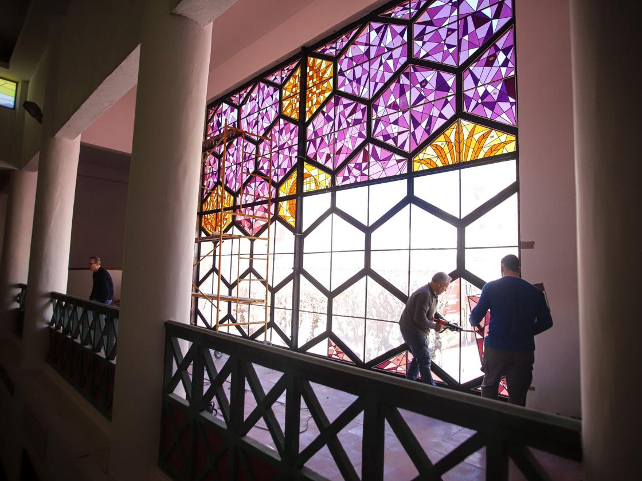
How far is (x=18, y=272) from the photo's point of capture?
289 inches

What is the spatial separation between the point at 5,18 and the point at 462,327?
27.7 feet

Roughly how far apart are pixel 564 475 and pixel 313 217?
477 centimetres

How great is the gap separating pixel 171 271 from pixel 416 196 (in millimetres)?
3555

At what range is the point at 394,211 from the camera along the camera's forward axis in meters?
5.57

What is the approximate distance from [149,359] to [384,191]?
3.95m

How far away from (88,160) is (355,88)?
7435 millimetres

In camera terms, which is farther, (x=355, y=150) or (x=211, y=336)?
(x=355, y=150)

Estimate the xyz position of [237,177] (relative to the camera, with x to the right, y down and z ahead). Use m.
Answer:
(-1.72, -1.29, 8.37)

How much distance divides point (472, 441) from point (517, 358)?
225 centimetres

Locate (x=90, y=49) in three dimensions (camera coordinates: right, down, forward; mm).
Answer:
(-2482, -2062, 4393)

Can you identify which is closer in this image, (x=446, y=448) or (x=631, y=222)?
(x=631, y=222)

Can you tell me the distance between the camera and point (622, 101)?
87 cm

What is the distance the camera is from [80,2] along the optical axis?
16.3 feet

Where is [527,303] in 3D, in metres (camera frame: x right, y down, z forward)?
(1.58, 0.48, 3.10)

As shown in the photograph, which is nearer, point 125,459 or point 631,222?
point 631,222

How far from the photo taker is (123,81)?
3946 mm

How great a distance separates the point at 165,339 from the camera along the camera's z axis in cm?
266

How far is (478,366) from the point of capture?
14.9ft

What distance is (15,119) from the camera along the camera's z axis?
8.24 meters

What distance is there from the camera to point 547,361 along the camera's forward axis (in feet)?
12.6

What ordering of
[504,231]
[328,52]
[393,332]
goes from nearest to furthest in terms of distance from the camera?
[504,231] → [393,332] → [328,52]

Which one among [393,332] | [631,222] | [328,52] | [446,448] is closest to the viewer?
[631,222]
